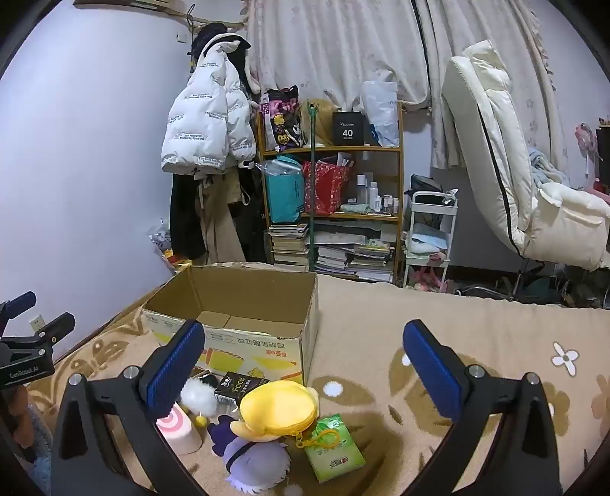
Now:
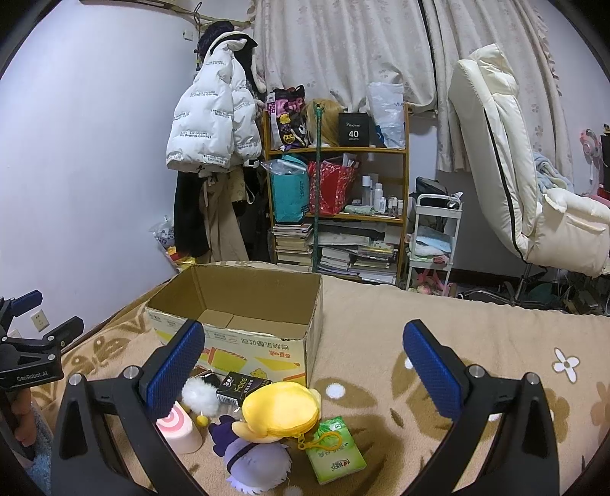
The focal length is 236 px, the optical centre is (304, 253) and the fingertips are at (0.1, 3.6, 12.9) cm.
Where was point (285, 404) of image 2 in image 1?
[283, 403]
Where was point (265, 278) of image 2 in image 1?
[261, 278]
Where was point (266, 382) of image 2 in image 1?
[263, 381]
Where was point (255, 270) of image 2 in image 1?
[250, 271]
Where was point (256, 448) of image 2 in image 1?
[254, 447]
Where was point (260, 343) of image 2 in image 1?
[257, 342]
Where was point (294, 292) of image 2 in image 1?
[290, 292]
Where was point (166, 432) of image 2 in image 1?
[166, 432]
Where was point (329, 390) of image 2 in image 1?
[326, 388]
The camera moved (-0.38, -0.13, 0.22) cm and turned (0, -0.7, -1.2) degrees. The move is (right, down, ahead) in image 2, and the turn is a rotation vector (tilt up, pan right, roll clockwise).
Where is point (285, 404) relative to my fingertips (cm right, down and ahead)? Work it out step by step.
Same point in image 1: (283, 403)
Lens distortion: too large to triangulate
Estimated depth ~ 21.6 cm
Right of the camera ~ -2.0 cm
Down from the camera ~ 16.2 cm
Offset = (right, down, depth) - fingertips = (-2.0, 16.2, 21.6) - (0.1, 3.6, 12.9) = (-2.1, 12.6, 8.7) cm
Would the fingertips close on that exact spot? no
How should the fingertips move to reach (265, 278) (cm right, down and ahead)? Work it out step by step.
Same point in image 1: (261, 278)
Lens distortion: small
Corrected for the turn = (261, 278) rotated by (0, 0.7, 1.2) degrees = (263, 277)
Disparity in x = 263 - 265 = -2 px, too small to triangulate
Estimated depth ~ 38.0 cm
Right of the camera = (x - centre x) * depth / focal length = (265 - 304) * 38.0 / 236 = -6.3 cm
Down from the camera = (y - centre y) * depth / focal length = (278 - 253) * 38.0 / 236 = 4.0 cm
Offset = (right, down, depth) - fingertips = (-6.3, 4.0, 38.0) - (0.1, 3.6, 12.9) = (-6.4, 0.4, 25.1) cm
Would the fingertips close on that exact spot? no
